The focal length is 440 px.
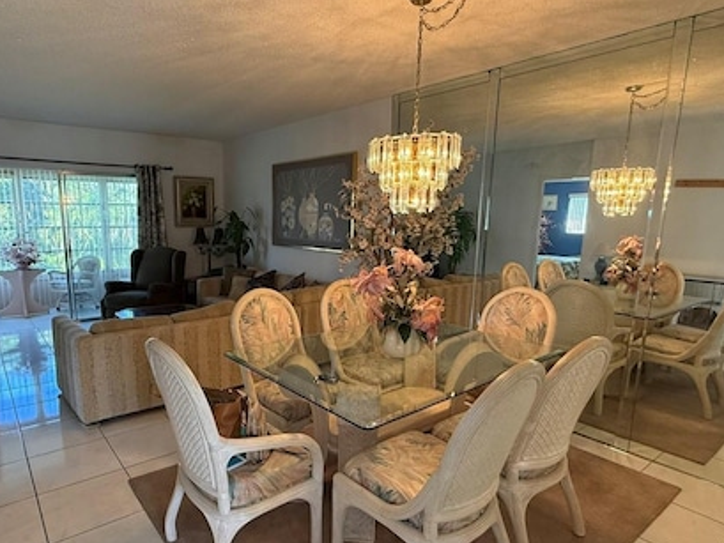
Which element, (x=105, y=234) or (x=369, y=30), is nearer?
(x=369, y=30)

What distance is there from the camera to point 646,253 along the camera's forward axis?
310 centimetres

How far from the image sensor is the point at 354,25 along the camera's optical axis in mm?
2596

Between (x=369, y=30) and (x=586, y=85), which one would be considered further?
(x=586, y=85)

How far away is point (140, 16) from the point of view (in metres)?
2.28

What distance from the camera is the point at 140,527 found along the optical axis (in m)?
1.86

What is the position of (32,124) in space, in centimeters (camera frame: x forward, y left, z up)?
(485, 397, 175)

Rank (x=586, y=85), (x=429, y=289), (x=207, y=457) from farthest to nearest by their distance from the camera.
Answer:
(x=429, y=289) > (x=586, y=85) > (x=207, y=457)

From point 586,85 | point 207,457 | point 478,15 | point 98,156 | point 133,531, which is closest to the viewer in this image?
point 207,457

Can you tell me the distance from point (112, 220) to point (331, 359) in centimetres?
498

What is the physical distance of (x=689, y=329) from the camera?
3.16 m

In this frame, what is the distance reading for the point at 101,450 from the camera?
2.48m

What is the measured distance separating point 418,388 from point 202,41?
2.40 m

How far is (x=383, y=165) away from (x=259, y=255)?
4227 millimetres

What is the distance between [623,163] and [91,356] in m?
3.73

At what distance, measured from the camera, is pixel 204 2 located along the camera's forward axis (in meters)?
2.17

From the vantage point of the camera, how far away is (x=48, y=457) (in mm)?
2343

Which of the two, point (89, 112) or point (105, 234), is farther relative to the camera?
point (105, 234)

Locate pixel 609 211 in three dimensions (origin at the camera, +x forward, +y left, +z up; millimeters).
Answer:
(3251, -1624, 384)

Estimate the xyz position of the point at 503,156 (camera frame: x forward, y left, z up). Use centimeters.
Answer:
(390, -112, 93)

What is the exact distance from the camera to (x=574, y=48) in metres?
3.25

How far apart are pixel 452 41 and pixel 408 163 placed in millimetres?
1251

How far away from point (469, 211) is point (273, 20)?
238 centimetres
